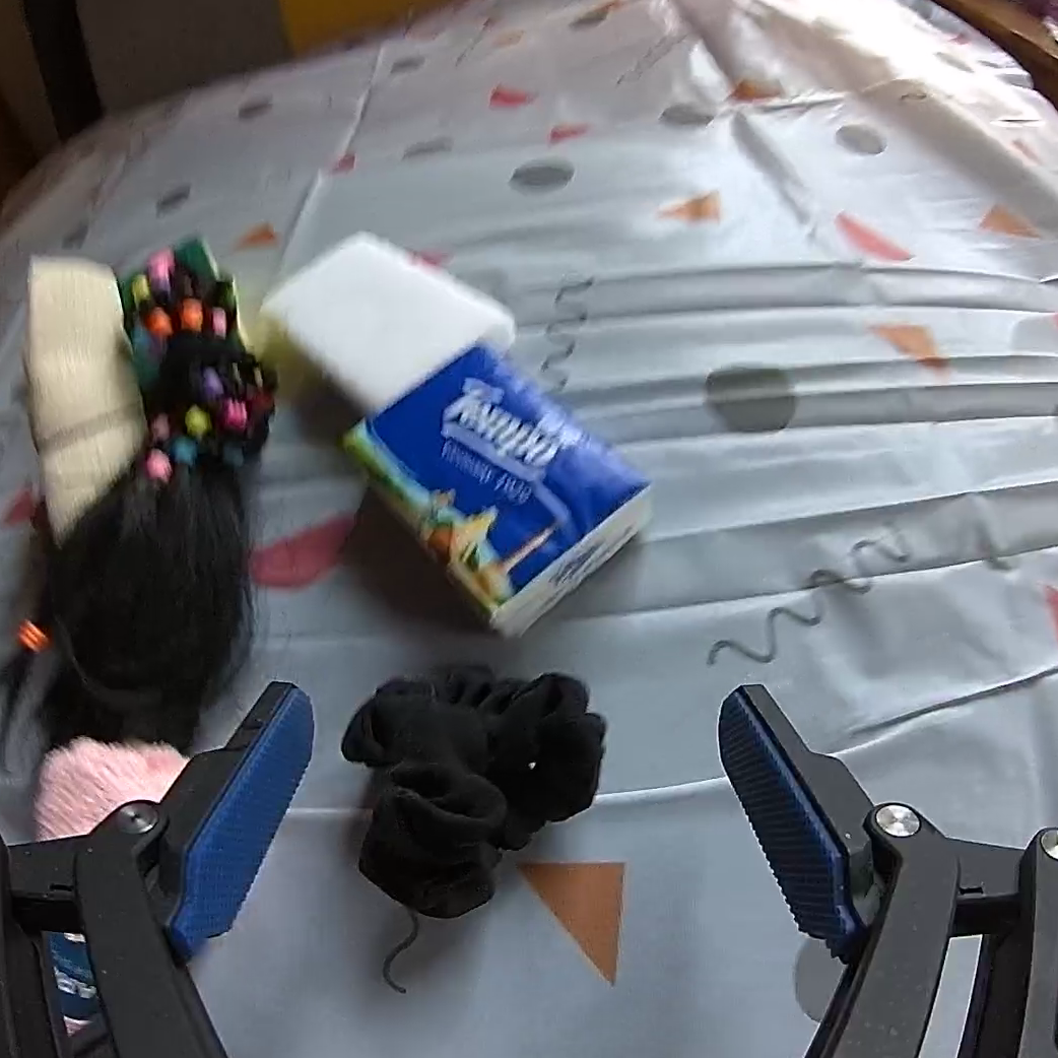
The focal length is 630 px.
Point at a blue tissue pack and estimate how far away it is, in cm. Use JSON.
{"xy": [510, 482], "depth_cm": 15.7}
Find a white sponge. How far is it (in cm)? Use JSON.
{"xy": [388, 310], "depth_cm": 21.0}
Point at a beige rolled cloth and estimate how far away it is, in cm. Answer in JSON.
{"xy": [73, 381], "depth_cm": 16.5}
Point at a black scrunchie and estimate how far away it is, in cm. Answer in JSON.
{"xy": [479, 777], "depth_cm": 10.6}
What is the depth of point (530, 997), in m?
0.115
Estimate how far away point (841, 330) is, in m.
0.197
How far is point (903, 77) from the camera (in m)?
0.243
